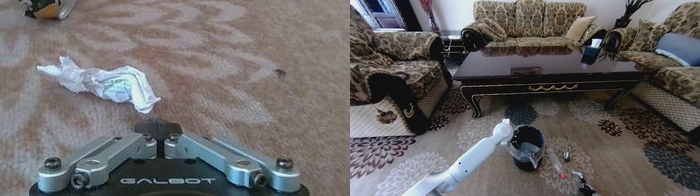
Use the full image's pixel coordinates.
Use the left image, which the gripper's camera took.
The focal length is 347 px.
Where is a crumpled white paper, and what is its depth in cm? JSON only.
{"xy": [101, 83], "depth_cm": 23.2}
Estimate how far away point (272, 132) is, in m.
0.224
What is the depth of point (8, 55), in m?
0.258
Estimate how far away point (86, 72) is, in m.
0.237
